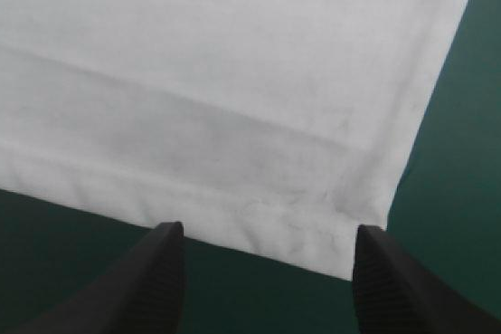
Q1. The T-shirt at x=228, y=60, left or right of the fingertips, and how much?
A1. 1.4 centimeters to the left to line up with the T-shirt at x=228, y=60.

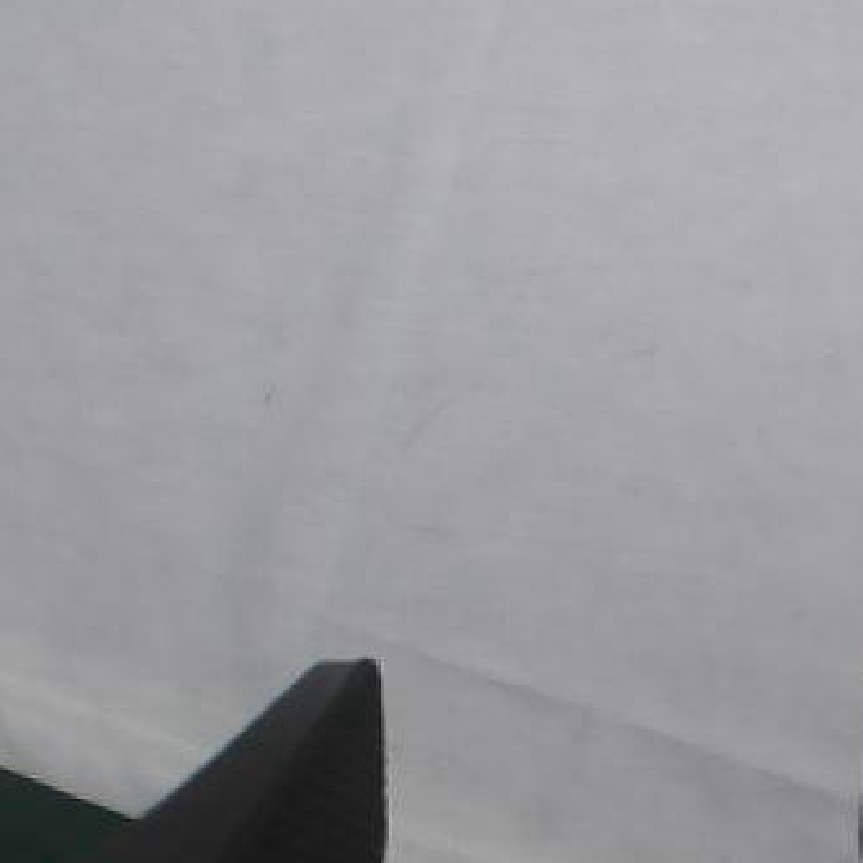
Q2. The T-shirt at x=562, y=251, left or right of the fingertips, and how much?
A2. 1.2 centimeters to the left to line up with the T-shirt at x=562, y=251.

